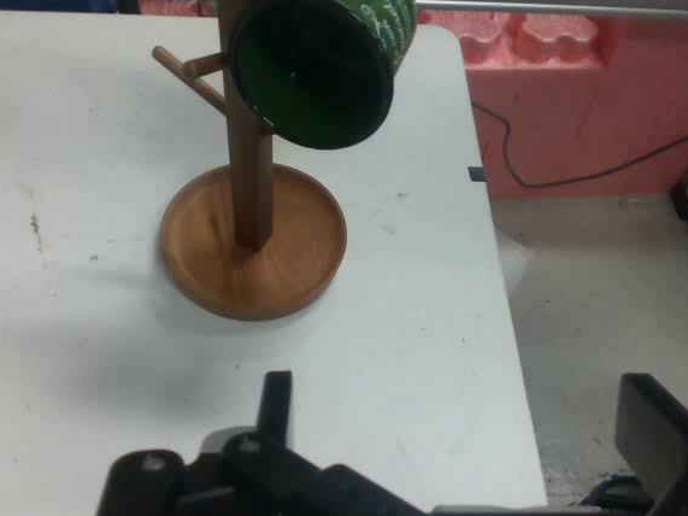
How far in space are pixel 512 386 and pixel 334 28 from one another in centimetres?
28.8

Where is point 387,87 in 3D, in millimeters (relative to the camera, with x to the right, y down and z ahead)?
(22, -85, 365)

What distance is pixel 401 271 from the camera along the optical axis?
1.970 feet

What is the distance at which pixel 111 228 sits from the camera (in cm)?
60.6

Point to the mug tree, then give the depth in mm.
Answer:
(254, 242), 577 mm

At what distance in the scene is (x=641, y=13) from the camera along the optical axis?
1.019 m

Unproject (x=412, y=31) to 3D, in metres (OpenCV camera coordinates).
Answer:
(0.038, -0.127, 0.411)

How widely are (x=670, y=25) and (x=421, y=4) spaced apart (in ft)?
1.359

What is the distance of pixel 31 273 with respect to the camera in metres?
0.575

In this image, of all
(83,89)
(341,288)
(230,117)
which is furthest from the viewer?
(83,89)

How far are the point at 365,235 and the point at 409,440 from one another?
183 millimetres

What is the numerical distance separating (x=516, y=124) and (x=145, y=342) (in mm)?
898

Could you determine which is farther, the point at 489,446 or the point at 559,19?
the point at 559,19

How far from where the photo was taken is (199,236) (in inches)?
23.23

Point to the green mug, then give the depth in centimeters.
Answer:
(311, 50), 44.6 centimeters

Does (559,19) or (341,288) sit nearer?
(341,288)

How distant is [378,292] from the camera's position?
586mm

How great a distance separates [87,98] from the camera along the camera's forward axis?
0.695 m

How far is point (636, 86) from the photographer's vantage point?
1213mm
